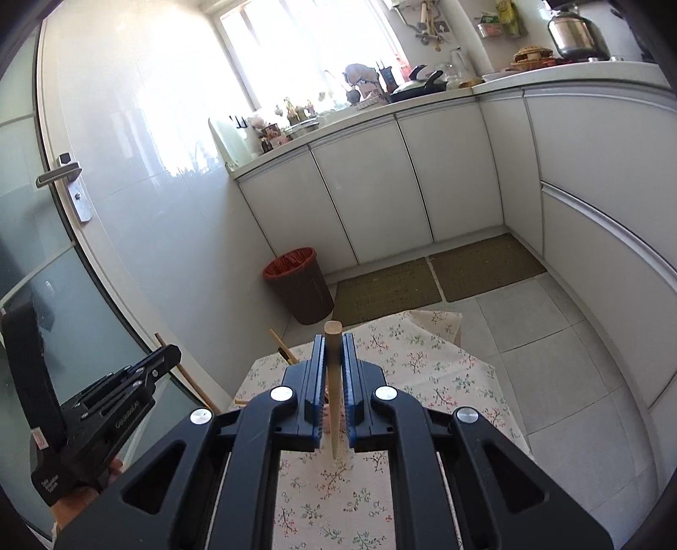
The point at (109,269) or the point at (337,361), which one's closer?
point at (337,361)
Quick one: the point at (133,380) or the point at (405,235), which is farther out from the camera?
point at (405,235)
Need the closer of the point at (481,320) and the point at (371,176) to the camera.
point at (481,320)
Please give distance of the point at (109,269) from the point at (481,320). In cm, please. Number only.
109.1
What is the distance between the camera and the point at (283,226) (cm)? Number only.
126.1
How far from the point at (133,380) is the point at (405,235) (cm)? Number only.
122.5
